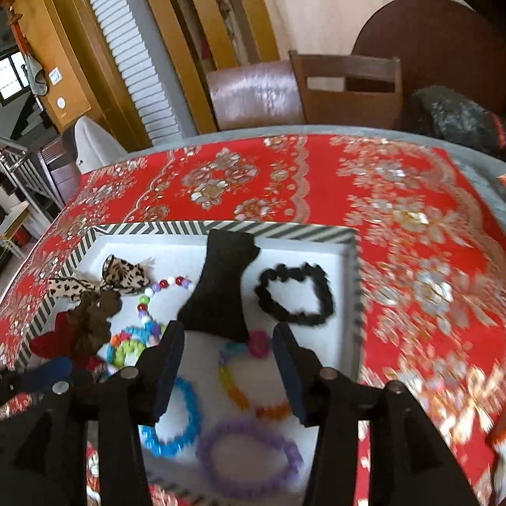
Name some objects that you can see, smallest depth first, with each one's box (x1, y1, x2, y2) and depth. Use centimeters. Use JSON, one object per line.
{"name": "blue beaded bracelet", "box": [140, 377, 202, 457], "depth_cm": 14.2}
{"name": "rainbow beaded bracelet", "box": [219, 331, 291, 420], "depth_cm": 17.7}
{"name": "rainbow beaded bracelet", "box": [97, 327, 149, 369], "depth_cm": 20.6}
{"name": "black beaded bracelet", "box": [255, 263, 334, 327], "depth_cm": 20.7}
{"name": "leopard print bow", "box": [48, 255, 151, 301], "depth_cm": 23.5}
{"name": "rainbow beaded bracelet", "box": [137, 276, 195, 323], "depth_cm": 23.8}
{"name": "white striped tray", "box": [17, 221, 362, 506], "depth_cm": 27.3}
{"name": "wooden chair", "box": [207, 61, 304, 130], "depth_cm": 70.2}
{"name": "white plastic chair", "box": [74, 116, 128, 174], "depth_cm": 77.9}
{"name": "wooden chair", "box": [37, 125, 81, 204], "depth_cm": 85.5}

